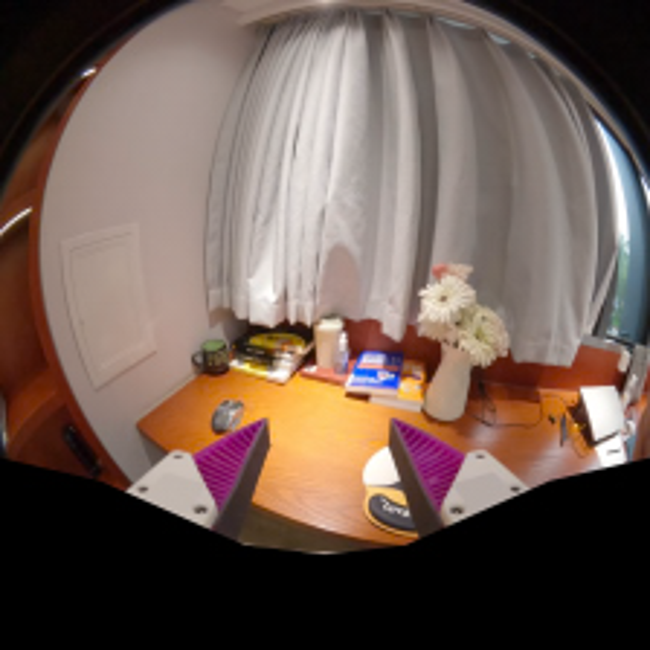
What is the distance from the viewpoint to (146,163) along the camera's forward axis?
0.419 m

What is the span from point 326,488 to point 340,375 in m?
0.381

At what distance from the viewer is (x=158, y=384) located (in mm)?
615

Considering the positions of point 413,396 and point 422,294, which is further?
point 413,396

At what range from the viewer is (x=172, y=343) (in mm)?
663

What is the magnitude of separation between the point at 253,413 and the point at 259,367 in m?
0.195

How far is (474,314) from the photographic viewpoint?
1.610ft

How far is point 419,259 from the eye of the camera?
0.635m

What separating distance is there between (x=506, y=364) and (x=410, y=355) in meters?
0.357

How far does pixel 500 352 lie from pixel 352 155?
0.594 m

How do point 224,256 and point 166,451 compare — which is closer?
point 166,451

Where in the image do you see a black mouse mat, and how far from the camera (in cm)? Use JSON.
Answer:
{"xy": [390, 512], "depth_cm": 35.1}

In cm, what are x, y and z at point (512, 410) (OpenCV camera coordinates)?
(58.1, 27.0, 59.3)

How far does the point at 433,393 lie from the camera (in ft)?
2.010

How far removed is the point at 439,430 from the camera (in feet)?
1.853

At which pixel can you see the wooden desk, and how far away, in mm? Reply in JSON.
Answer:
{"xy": [306, 422], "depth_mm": 612}

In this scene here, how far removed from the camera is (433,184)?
1.853 feet

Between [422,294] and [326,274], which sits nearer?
[422,294]

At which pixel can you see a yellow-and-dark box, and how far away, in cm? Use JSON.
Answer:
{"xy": [274, 355], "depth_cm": 79.6}

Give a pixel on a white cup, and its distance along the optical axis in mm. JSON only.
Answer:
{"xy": [332, 343], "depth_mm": 768}

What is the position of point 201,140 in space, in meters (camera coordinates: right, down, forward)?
(-0.386, -0.571, 0.555)
